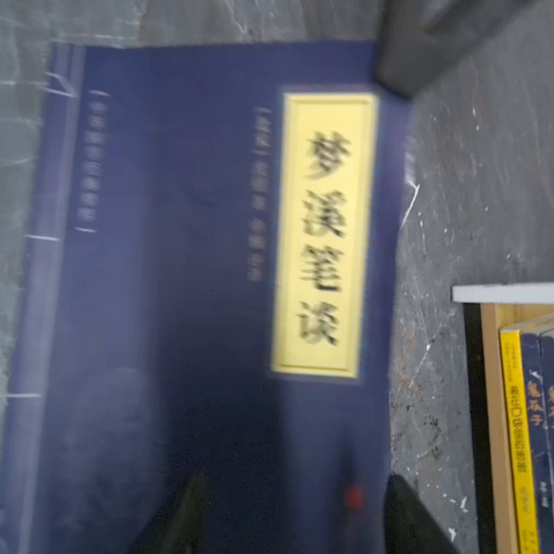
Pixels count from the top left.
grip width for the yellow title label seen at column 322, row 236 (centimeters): 2.7
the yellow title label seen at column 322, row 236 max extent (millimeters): 77
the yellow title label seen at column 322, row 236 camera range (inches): 4.3
